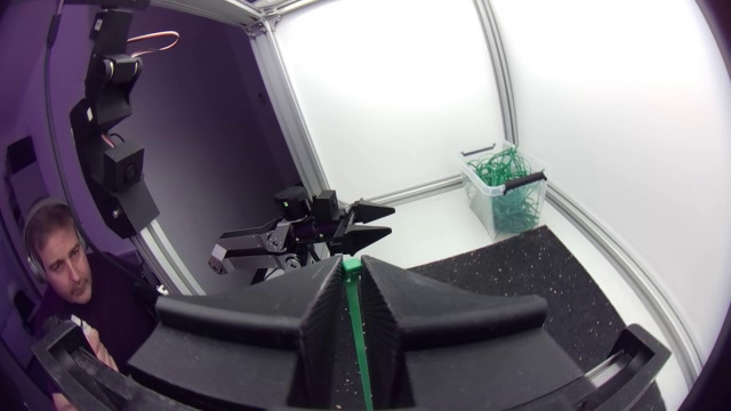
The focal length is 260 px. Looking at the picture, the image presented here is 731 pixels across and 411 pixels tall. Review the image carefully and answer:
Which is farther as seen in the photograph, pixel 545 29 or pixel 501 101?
pixel 501 101

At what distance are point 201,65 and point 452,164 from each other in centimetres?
207.8

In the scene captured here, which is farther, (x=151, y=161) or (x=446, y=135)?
(x=151, y=161)

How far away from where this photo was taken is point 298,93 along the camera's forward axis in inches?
31.92

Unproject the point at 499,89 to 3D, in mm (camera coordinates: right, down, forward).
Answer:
(492, -350, 734)

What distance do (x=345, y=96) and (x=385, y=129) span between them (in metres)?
0.17

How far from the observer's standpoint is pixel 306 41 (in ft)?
2.41

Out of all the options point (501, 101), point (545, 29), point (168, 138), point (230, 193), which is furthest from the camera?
point (230, 193)

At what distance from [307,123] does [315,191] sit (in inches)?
9.28

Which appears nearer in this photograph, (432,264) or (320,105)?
(432,264)

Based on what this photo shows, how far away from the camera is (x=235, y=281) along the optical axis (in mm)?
1678

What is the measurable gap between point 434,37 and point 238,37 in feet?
8.49

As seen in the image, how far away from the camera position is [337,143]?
879 mm

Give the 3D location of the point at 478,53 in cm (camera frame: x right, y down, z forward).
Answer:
(41.6, -47.2, 71.5)

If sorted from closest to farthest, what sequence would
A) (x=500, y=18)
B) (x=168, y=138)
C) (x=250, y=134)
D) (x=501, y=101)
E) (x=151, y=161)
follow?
(x=500, y=18), (x=501, y=101), (x=151, y=161), (x=168, y=138), (x=250, y=134)

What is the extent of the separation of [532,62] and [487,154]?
1.074 feet

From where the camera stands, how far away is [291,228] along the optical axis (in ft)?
1.67

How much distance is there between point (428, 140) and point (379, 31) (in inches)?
16.04

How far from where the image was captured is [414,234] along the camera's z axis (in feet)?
2.40

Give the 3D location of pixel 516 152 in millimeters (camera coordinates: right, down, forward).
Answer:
(440, -109, 603)

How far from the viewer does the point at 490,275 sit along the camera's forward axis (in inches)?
19.07

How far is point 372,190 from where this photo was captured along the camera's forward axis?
0.95 metres

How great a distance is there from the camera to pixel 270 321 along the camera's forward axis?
3.8cm
